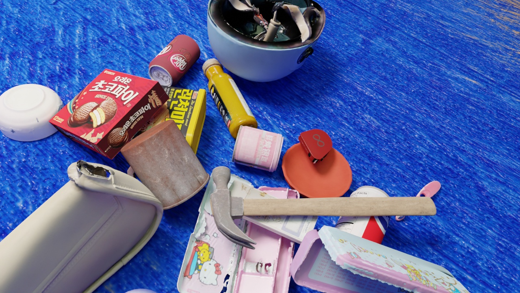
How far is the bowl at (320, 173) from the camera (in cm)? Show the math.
Edges: (282, 169), (351, 169)
Actual size ≈ 11.9 cm
Size in pixels = 351 - 282 = 69 px
Focal length ≈ 370 px
Distance = focal length × actual size / size in pixels = 370 × 11.9 / 69 = 63.8 cm
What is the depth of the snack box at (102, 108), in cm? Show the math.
Edges: (141, 77), (79, 143)
Actual size ≈ 14.8 cm
Size in pixels = √((141 - 79)² + (143 - 77)²) = 91 px
Distance = focal length × actual size / size in pixels = 370 × 14.8 / 91 = 60.2 cm
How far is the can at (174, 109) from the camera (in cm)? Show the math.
Edges: (134, 135), (196, 152)
Actual size ≈ 11.2 cm
Size in pixels = √((196 - 134)² + (152 - 135)²) = 64 px
Distance = focal length × actual size / size in pixels = 370 × 11.2 / 64 = 64.8 cm
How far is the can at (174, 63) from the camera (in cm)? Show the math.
Edges: (192, 38), (153, 80)
Actual size ≈ 11.5 cm
Size in pixels = √((192 - 153)² + (80 - 38)²) = 57 px
Distance = focal length × actual size / size in pixels = 370 × 11.5 / 57 = 74.6 cm
